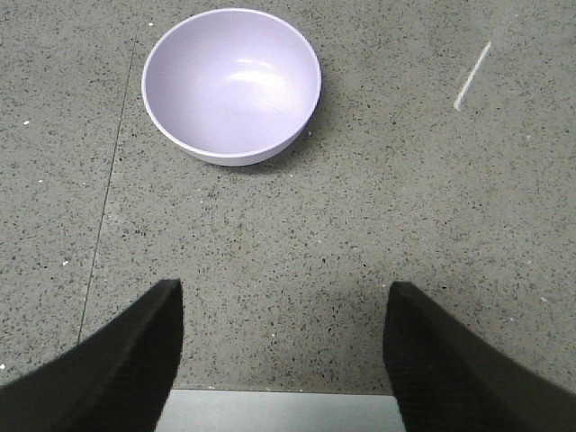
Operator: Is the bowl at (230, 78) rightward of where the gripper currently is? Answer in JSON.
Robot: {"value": false}
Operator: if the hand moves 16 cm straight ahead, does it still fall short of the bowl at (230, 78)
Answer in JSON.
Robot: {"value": true}
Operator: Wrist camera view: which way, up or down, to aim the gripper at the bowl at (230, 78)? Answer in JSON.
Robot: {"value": "up"}
